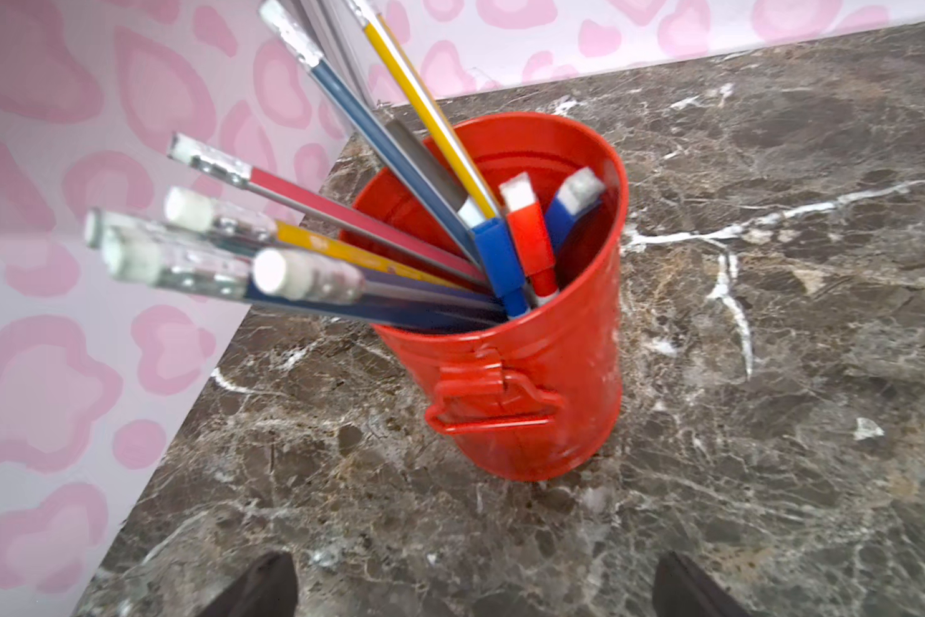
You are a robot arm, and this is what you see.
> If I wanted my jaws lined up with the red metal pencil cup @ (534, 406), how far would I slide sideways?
0.020 m to the right
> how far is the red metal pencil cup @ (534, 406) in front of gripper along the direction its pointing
0.045 m
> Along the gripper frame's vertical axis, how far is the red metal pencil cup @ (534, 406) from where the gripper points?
0.011 m up
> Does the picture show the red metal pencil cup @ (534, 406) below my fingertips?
no
